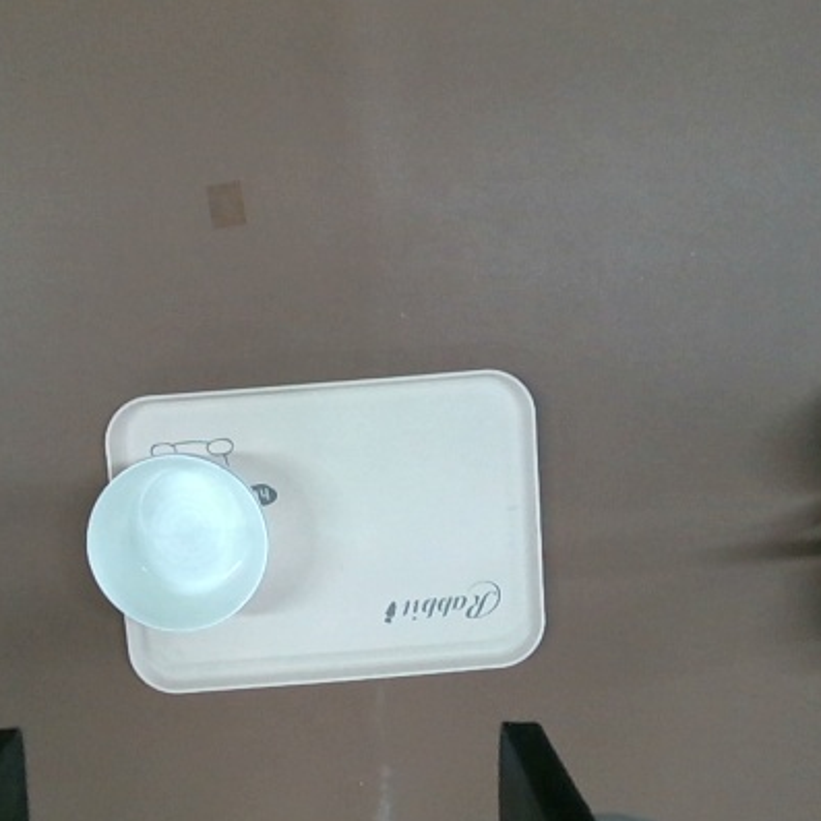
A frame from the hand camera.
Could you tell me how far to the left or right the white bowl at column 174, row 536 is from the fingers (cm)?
left by 9.1 cm
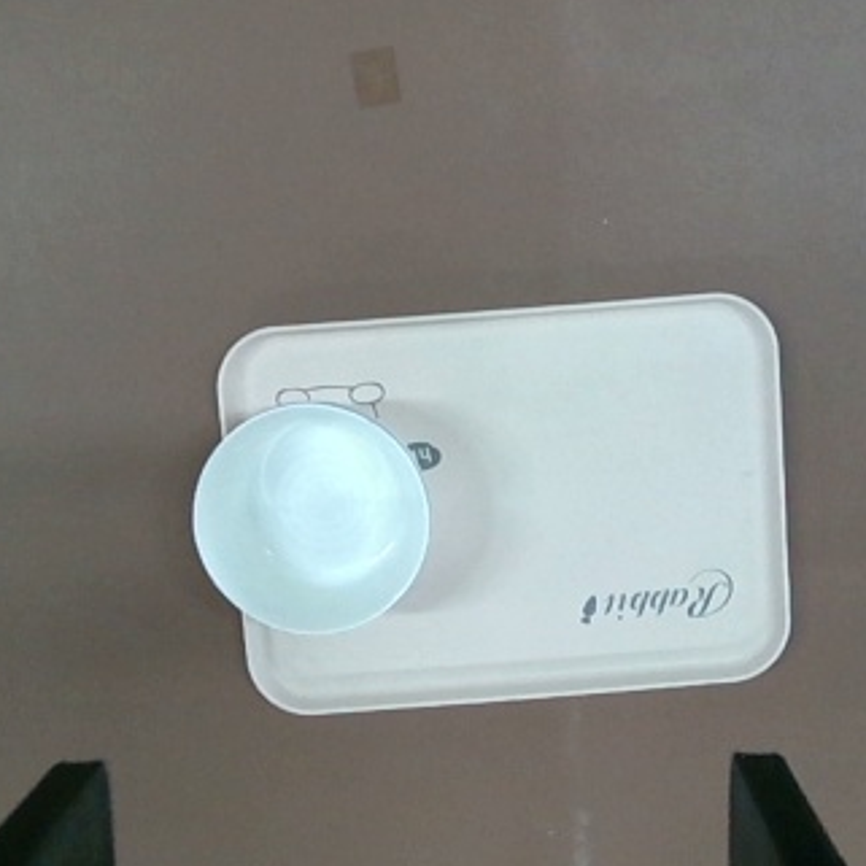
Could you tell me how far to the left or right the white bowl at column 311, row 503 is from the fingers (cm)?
left by 8.8 cm
